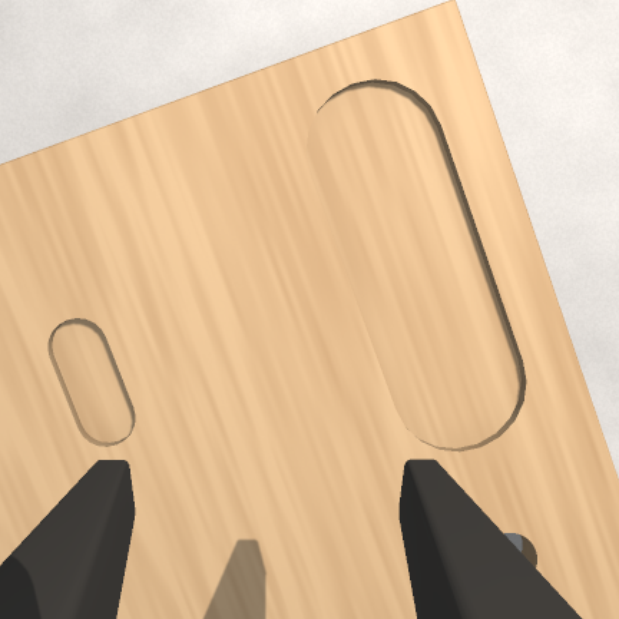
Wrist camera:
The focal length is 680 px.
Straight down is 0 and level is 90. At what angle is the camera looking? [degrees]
7 degrees

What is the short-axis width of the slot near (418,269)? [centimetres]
4 cm

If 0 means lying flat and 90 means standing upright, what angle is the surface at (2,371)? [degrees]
0 degrees

